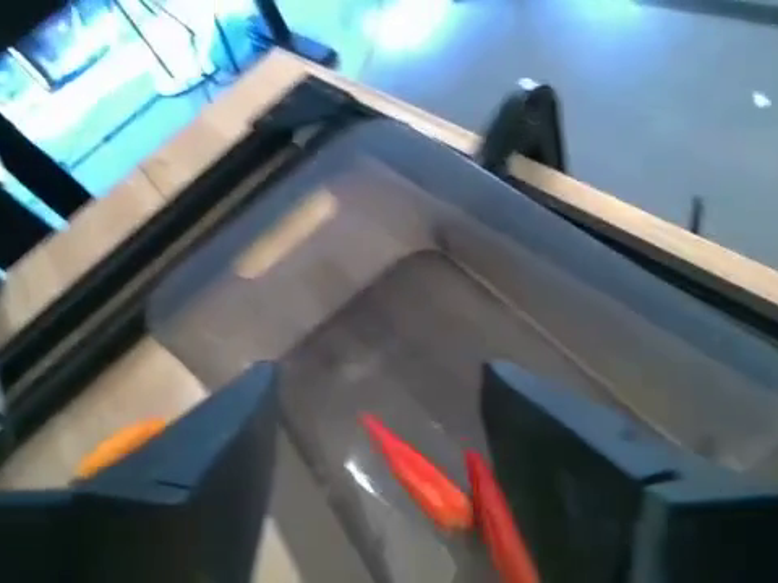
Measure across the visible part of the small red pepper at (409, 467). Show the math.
Physical size ≈ 6.6 cm
Endpoints: (362, 420), (469, 527)
Size in the image = sqrt((469 - 362)^2 + (527 - 420)^2) = 151 px
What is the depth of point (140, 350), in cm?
33.7
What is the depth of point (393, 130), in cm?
33.0
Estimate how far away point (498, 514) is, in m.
0.197
